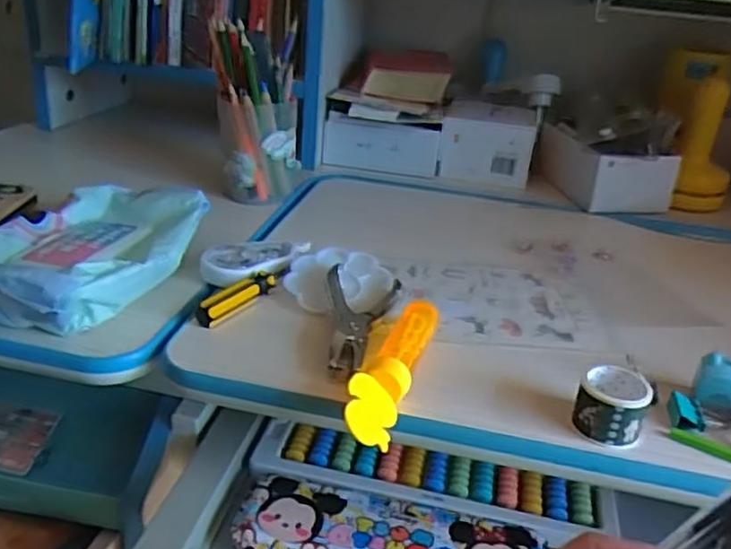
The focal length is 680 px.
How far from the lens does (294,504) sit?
1.479 feet

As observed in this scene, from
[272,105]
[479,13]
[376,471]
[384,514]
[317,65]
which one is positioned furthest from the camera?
[479,13]

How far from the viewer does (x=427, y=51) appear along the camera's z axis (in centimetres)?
87.2

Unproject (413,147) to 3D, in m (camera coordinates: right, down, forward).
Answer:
(0.053, -0.143, 0.767)

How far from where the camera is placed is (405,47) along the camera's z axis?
34.40 inches

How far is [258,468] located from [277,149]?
0.989 feet

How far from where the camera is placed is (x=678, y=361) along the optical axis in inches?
17.68

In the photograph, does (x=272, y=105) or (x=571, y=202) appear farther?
(x=571, y=202)

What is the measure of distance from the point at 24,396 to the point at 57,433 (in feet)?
0.137

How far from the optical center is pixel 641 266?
1.953 feet

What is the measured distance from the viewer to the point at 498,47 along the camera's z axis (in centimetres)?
84.6

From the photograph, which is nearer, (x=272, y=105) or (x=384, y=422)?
(x=384, y=422)

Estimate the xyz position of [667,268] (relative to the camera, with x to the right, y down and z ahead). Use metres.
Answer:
(0.264, -0.005, 0.598)

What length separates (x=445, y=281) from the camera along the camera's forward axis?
53.8 cm

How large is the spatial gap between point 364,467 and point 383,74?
46.4 cm

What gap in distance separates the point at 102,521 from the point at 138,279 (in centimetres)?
17.3

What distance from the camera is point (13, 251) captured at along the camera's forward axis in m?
0.473

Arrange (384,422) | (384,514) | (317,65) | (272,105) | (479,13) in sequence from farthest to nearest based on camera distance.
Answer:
(479,13) > (317,65) > (272,105) > (384,514) > (384,422)

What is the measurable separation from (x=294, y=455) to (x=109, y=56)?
515 mm

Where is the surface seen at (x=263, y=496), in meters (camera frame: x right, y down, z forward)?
(-0.068, 0.148, 0.455)

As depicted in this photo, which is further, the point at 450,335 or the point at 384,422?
the point at 450,335

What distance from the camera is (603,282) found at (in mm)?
555

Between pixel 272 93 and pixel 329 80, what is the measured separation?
0.160 meters
